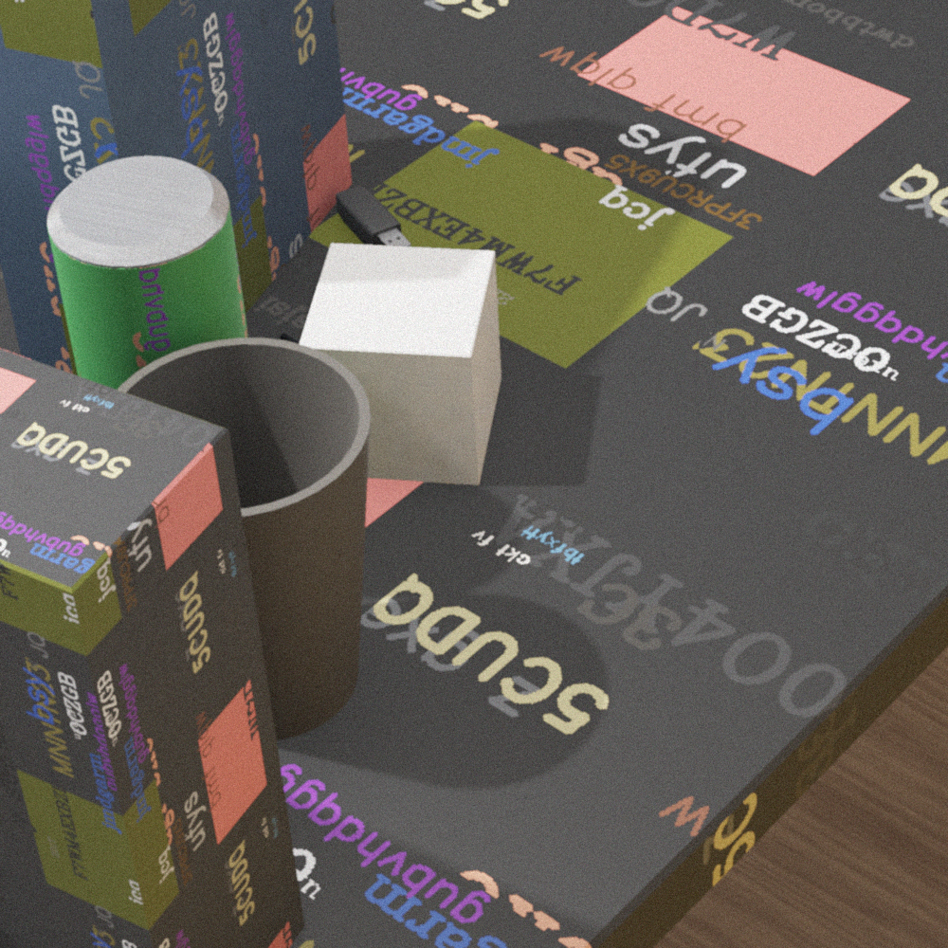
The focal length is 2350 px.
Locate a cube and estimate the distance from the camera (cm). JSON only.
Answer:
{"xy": [415, 353], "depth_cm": 75.0}

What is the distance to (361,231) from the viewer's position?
0.883 m

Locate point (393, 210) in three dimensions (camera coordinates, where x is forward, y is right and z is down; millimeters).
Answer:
(904, -31, -101)

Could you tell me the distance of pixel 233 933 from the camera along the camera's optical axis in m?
0.613

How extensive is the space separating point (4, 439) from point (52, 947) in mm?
149

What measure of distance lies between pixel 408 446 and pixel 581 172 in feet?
0.617

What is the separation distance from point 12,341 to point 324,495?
0.842 feet

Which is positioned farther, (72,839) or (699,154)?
(699,154)

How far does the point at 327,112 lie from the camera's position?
881 mm

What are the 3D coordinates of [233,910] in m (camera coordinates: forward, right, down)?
(0.609, -0.062, 0.113)

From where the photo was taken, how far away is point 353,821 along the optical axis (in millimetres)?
680

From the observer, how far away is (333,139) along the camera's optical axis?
0.891 metres

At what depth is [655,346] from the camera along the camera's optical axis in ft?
2.740

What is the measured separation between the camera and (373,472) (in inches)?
31.00

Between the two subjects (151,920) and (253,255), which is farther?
(253,255)

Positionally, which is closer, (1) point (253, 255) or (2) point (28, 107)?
(2) point (28, 107)

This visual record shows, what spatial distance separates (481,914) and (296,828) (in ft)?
0.205

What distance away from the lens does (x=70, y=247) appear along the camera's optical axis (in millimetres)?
673
